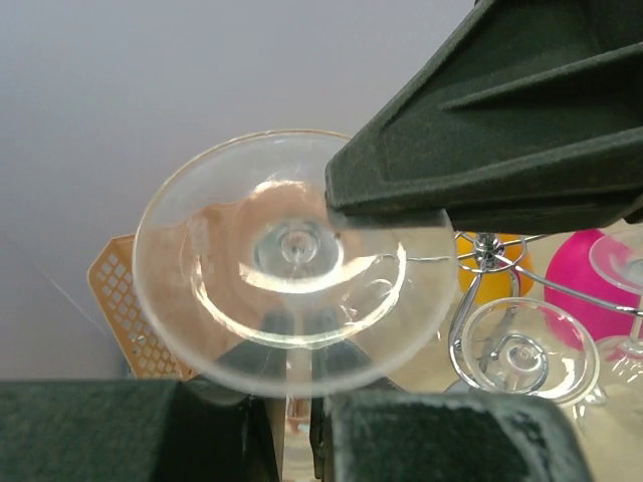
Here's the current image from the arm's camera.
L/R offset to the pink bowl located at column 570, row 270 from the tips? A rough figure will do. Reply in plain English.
The TCP must translate sideways to align with the pink bowl located at column 570, row 270, by 9 inches right.
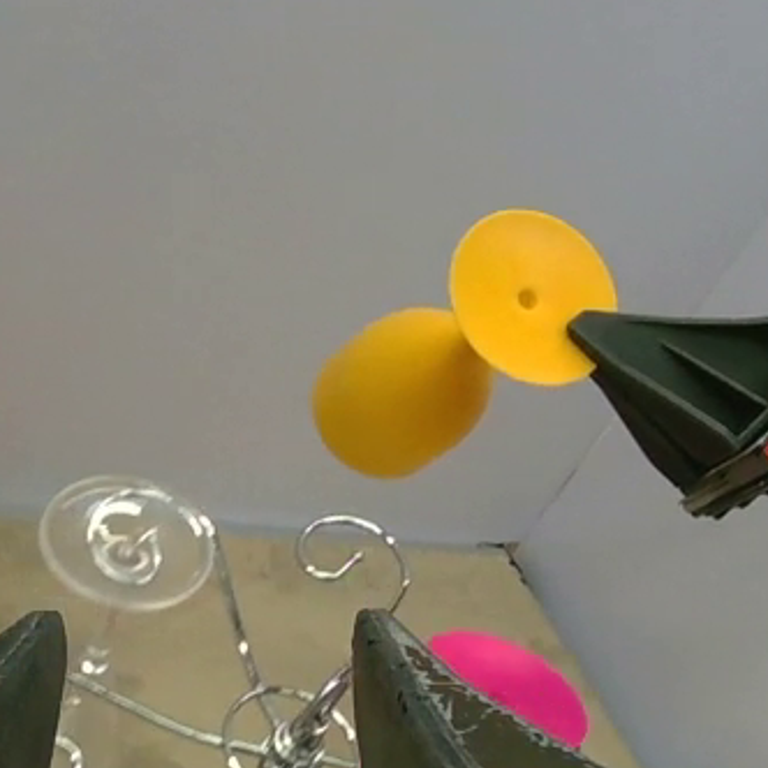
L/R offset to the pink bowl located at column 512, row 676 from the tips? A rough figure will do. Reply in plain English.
The TCP must translate sideways to align with the pink bowl located at column 512, row 676, by 5 inches right.
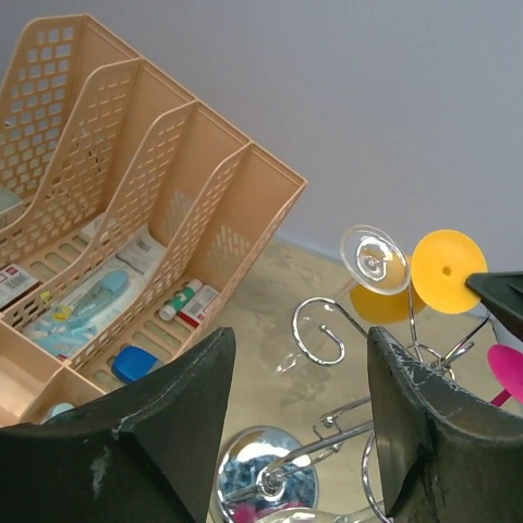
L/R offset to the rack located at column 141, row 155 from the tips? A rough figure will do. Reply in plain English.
The TCP must translate sideways to align with the rack located at column 141, row 155, by 7 inches left.
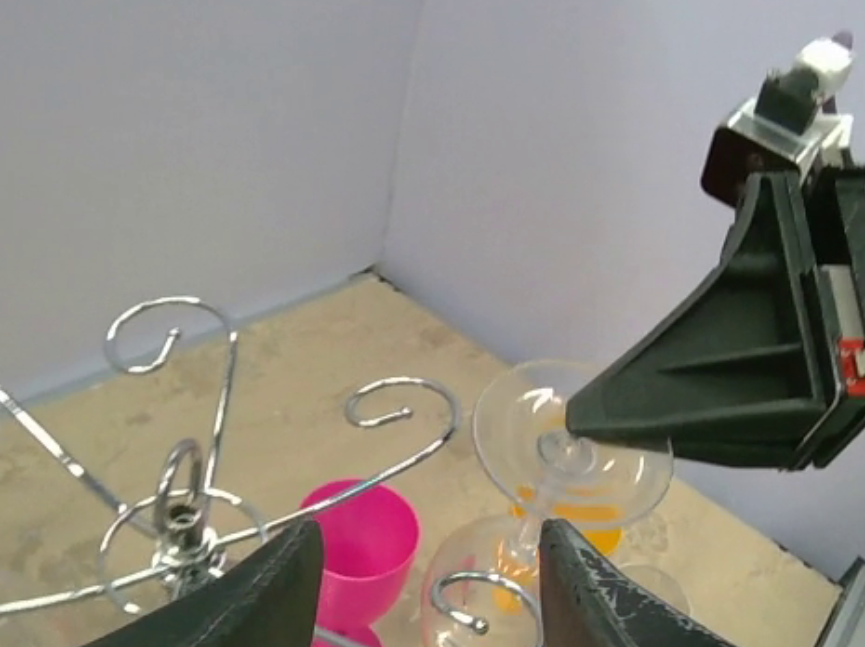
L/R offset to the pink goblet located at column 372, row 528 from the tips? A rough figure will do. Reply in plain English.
The TCP must translate sideways to align with the pink goblet located at column 372, row 528, by 2 inches left.
